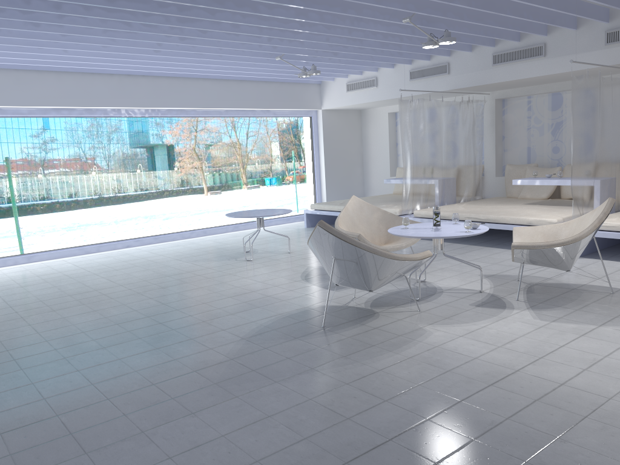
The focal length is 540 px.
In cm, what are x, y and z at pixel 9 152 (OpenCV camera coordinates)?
(-461, -123, 826)

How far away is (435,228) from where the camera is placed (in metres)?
4.51

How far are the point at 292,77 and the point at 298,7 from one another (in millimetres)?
3914

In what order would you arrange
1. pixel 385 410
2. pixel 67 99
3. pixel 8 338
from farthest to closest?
pixel 67 99, pixel 8 338, pixel 385 410

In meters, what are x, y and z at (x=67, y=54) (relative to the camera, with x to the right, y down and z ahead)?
(-2.72, -1.99, 6.03)

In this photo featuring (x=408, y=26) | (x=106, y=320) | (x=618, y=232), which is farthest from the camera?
(x=408, y=26)

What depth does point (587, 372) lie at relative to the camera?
2819 millimetres

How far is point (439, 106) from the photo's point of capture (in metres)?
7.46

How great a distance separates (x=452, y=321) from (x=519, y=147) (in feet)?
17.3

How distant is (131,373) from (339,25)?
385 centimetres

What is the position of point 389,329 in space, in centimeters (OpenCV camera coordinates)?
(54, 66, 368)

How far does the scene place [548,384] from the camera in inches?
107

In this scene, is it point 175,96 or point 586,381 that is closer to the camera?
point 586,381

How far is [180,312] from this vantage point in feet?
14.3

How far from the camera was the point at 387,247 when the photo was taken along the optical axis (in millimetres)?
5078

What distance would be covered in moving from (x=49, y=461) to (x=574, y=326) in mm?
3124

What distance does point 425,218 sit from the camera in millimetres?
7016

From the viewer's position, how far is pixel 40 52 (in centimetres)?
585

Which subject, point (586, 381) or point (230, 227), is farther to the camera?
point (230, 227)

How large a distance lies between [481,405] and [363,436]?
62cm

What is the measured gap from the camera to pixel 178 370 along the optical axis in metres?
3.16

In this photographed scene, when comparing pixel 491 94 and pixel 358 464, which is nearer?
pixel 358 464

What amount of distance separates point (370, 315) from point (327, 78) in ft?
20.6
